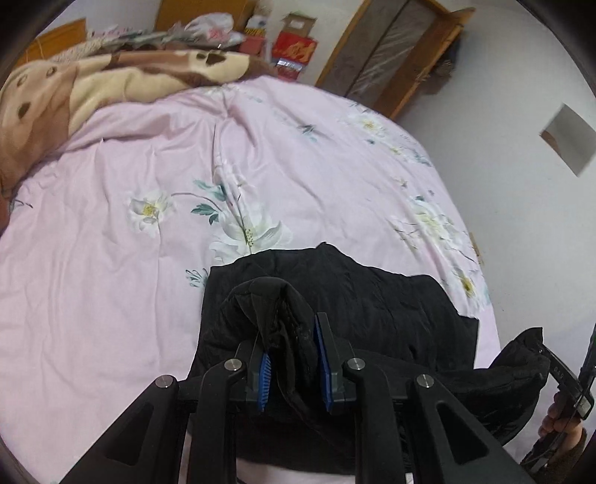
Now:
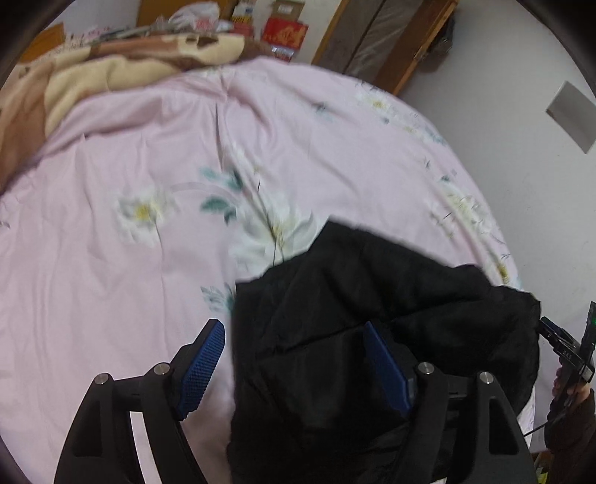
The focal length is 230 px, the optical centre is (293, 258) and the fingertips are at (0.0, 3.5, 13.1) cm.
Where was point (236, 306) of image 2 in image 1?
[208, 283]
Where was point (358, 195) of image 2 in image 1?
[323, 208]
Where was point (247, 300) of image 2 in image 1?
[216, 280]
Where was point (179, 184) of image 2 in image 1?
[178, 193]
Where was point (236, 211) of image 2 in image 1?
[219, 215]
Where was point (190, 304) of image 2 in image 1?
[177, 280]
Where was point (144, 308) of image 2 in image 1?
[143, 280]
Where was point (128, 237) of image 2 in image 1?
[136, 227]
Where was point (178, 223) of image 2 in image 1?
[174, 221]
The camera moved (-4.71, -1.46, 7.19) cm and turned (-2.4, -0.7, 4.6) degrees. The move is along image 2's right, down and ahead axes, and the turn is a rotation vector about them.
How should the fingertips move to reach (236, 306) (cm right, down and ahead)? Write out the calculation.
Match in image 1: (208, 283)
Lens distortion: small
Corrected for the turn = (208, 283) rotated by (2.4, 0.7, -4.6) degrees = (213, 280)
Disparity in y = 280 - 306 = -26 px
Pixels from centre = 280 - 258 = 22 px
Depth = (focal length · move down - pixels from centre · move ahead) / disparity = (230 · (-1.46) - 22 · 7.19) / (-26) = (-335.8 - 158.18) / (-26) = -493.98 / (-26) = 19.0 cm
Right of the camera ≈ -4.9 cm
Down from the camera ≈ 4.2 cm
From the fingertips = (right, down, depth) - fingertips = (-4.9, 4.2, 19.0) - (0.0, 3.5, 13.1) = (-4.9, 0.7, 5.9) cm
Would the fingertips close on that exact spot? no
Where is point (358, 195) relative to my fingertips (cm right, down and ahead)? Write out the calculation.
Match in image 1: (323, 208)
Lens distortion: too large to triangulate
Depth ≈ 33.8 cm
Right of the camera ≈ 10.0 cm
Down from the camera ≈ -9.8 cm
From the fingertips = (right, down, depth) - fingertips = (10.0, -9.8, 33.8) - (0.0, 3.5, 13.1) = (10.0, -13.3, 20.7) cm
Would the fingertips close on that exact spot? no
